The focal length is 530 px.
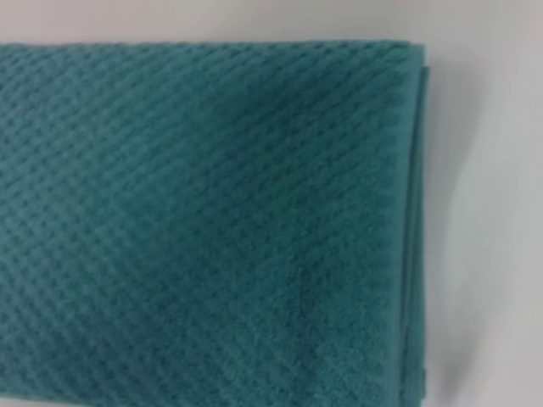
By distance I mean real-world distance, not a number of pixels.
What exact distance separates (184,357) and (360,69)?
150 mm

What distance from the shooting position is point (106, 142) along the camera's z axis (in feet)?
0.809

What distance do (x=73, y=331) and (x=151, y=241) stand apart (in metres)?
0.054

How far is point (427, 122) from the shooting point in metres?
0.241

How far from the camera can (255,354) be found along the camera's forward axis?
0.229 meters

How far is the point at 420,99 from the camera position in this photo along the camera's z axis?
0.237 metres

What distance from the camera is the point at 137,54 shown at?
249mm

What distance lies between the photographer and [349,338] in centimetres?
22.5

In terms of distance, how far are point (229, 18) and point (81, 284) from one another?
0.461 feet

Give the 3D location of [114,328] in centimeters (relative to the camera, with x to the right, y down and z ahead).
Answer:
(-6.4, 5.8, 23.9)

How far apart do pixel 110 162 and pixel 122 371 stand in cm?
9.5

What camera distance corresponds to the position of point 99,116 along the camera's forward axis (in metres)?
0.248

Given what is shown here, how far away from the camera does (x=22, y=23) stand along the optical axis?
252 mm

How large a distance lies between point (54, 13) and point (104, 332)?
151 millimetres

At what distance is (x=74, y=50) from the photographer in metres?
0.254

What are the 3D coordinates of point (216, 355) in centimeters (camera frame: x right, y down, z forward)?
(-1.8, 6.9, 23.2)

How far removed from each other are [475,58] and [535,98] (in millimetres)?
33

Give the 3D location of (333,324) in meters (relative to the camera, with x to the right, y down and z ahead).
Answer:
(0.033, 0.054, 0.227)
